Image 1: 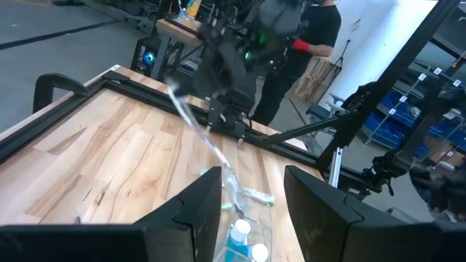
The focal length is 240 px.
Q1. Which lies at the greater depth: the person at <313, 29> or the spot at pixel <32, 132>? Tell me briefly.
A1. The person at <313, 29>.

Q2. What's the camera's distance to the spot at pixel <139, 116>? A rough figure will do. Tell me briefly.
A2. Approximately 0.6 metres.

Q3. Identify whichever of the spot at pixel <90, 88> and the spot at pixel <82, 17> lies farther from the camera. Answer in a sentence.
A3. I'd go with the spot at pixel <82, 17>.

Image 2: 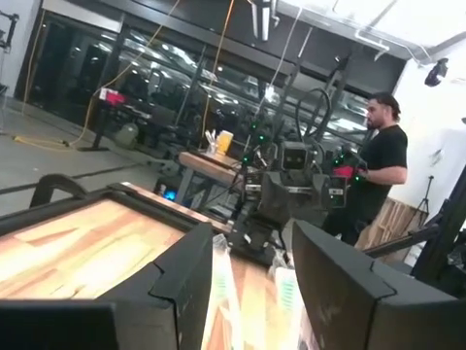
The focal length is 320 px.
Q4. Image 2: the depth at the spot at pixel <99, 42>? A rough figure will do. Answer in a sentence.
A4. The camera is 4.7 metres from the spot at pixel <99, 42>.

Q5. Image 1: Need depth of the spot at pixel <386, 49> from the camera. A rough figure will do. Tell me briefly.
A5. About 3.9 metres.

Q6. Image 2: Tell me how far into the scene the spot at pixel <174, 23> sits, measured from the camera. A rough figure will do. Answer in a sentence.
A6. It's about 4.6 metres away.

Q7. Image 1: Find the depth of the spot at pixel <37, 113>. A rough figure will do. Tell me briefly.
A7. 0.4 metres from the camera.

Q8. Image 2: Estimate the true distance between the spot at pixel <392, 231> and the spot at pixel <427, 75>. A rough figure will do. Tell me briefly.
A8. About 2.3 metres.

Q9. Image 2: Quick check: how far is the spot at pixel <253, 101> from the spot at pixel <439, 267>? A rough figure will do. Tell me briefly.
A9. Around 4.2 metres, point to point.

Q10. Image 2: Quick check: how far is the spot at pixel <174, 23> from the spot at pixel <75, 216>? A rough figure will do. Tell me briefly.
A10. Just about 4.7 metres.

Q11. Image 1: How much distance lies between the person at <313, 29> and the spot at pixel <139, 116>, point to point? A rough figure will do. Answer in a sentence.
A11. I'd say 1.7 metres.

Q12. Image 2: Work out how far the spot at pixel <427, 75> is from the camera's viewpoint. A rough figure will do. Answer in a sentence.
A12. The depth is 4.3 metres.

